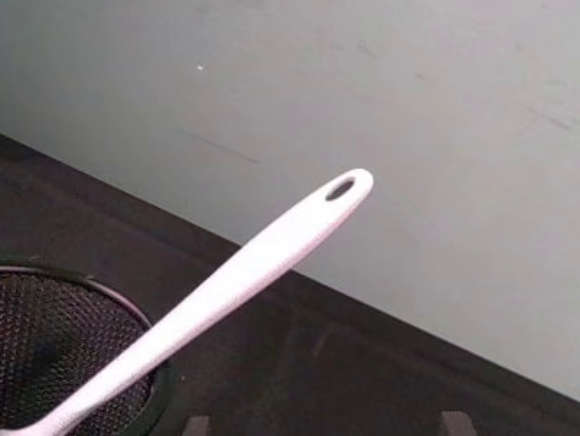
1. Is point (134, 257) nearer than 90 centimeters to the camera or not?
Yes
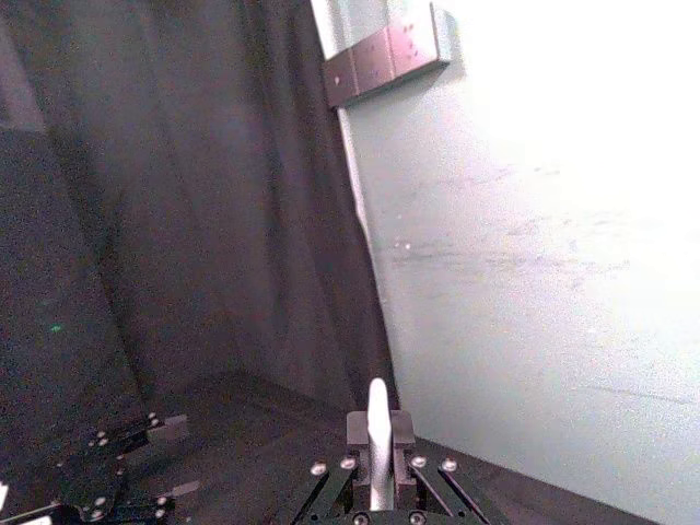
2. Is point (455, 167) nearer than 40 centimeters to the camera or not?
No
